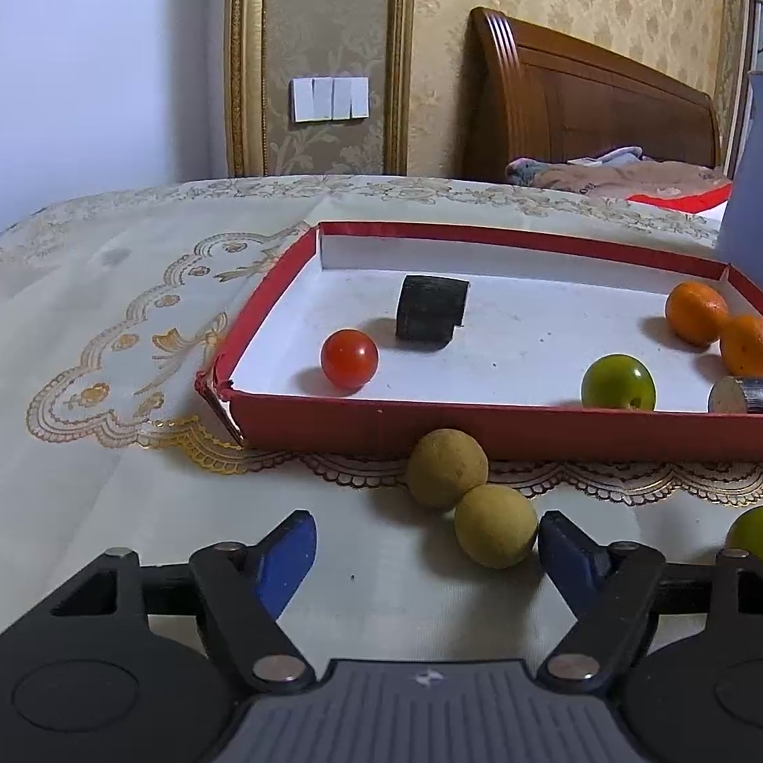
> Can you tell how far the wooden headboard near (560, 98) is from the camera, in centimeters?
118.4 centimeters
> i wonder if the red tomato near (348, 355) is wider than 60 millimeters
no
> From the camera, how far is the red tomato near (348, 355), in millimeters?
217 millimeters
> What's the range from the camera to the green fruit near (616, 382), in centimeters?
19.9 centimeters
